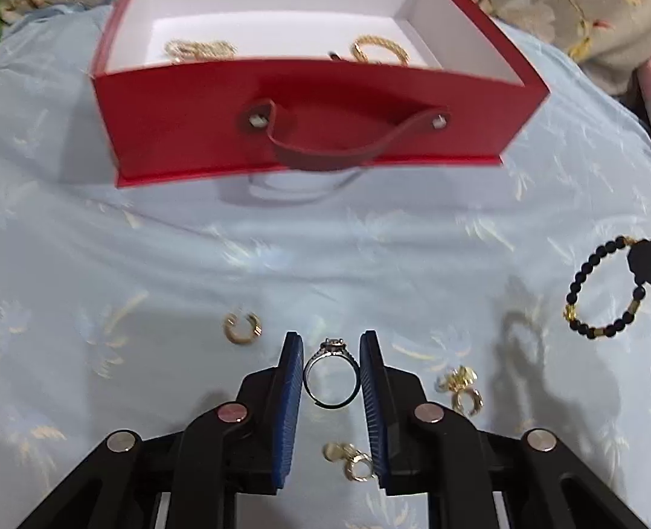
Q1. So which is further, the spot at pixel (490, 187) or the spot at pixel (580, 23)?
A. the spot at pixel (580, 23) B. the spot at pixel (490, 187)
A1. A.

Q2. So which is further, the spot at pixel (188, 90) or the spot at pixel (497, 276)?
A. the spot at pixel (497, 276) B. the spot at pixel (188, 90)
A2. A.

Q3. So which is further, the spot at pixel (128, 371) or the spot at pixel (60, 226)?
A. the spot at pixel (128, 371) B. the spot at pixel (60, 226)
A3. B.

Q4. distance camera the spot at pixel (601, 493)
A. 1.7 in B. 3.7 in C. 0.8 in D. 0.4 in
A4. A.

Q5. How far apart, point to point, are the spot at pixel (60, 226) and the spot at pixel (490, 187)?
A. 13.2 in B. 24.2 in C. 44.3 in
A5. A.

